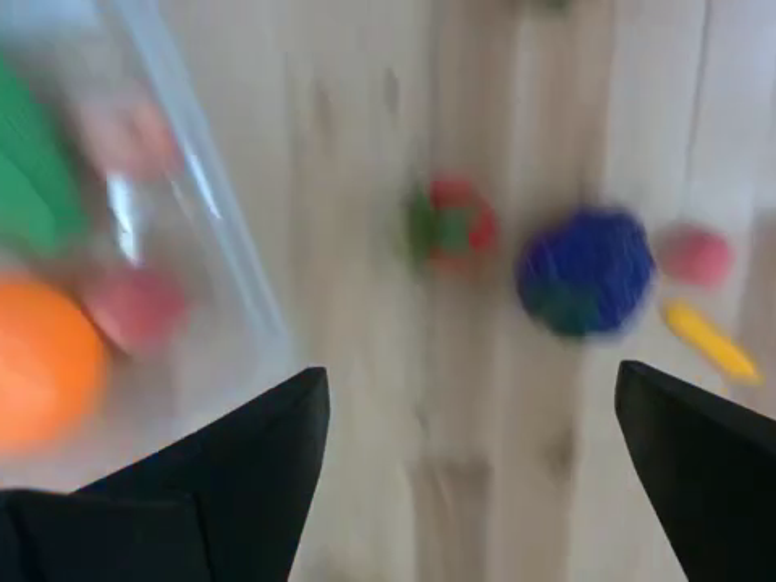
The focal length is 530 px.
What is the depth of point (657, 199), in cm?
23.6
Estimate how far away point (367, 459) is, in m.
0.223
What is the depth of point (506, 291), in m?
0.224
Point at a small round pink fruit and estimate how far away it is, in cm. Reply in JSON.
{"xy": [699, 251], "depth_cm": 22.7}
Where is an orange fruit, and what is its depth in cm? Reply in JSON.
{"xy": [2, 348], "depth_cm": 13.6}
